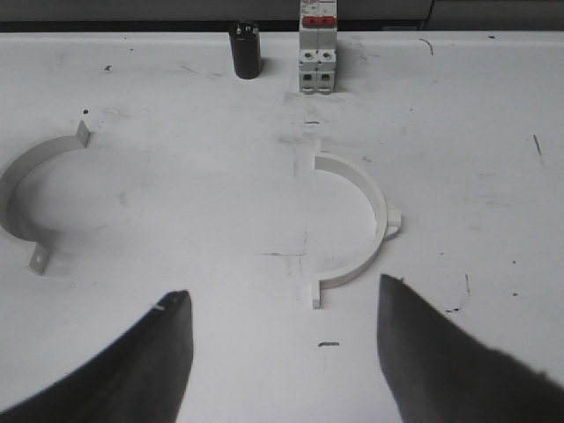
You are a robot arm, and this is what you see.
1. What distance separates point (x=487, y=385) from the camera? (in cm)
6.9 cm
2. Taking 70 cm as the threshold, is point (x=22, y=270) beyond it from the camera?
no
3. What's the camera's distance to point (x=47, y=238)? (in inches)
14.9 in
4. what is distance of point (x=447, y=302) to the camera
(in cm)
33.6 cm
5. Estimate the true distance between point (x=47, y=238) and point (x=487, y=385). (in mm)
387 mm
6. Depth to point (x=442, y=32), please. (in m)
0.490 m
